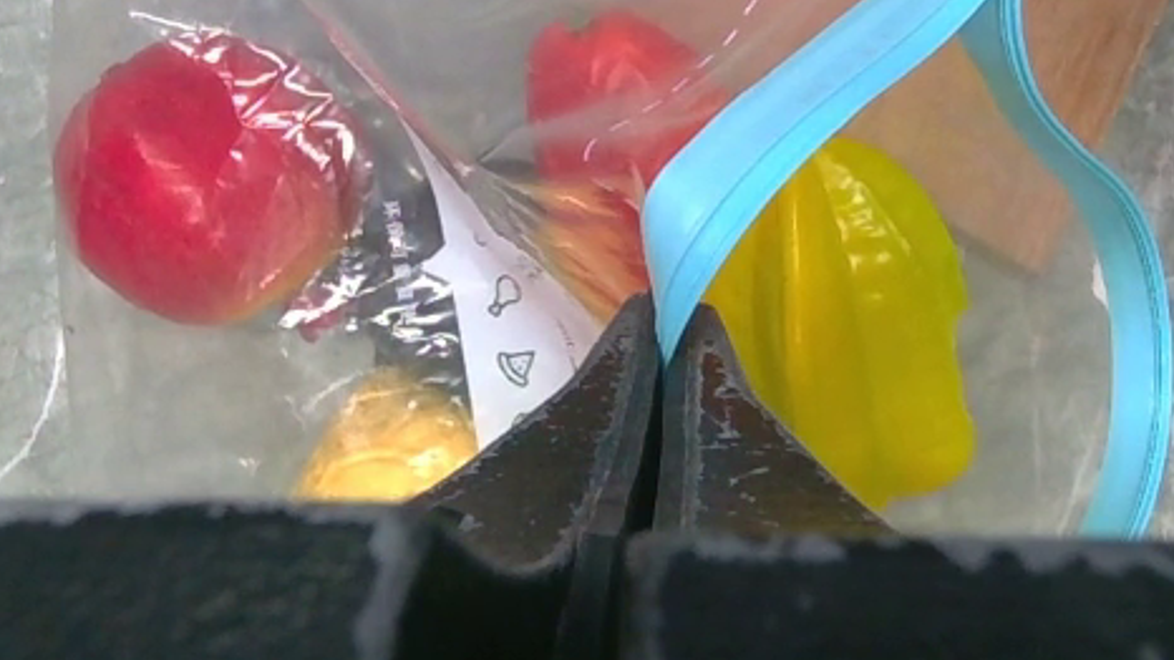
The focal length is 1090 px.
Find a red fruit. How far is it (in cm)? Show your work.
Pixel: (200, 177)
Endpoints: (99, 82), (313, 278)
Apparent size = √((313 − 99)² + (278 − 82)²) = 290 px
Real size ≈ 7.1 cm
Distance from the camera = focal length × real size / apparent size = 1090 × 7.1 / 290 = 26.7 cm
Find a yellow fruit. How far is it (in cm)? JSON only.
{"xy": [867, 318], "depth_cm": 21.9}
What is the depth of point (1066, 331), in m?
0.372
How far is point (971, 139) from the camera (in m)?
0.359
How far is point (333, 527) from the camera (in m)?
0.034
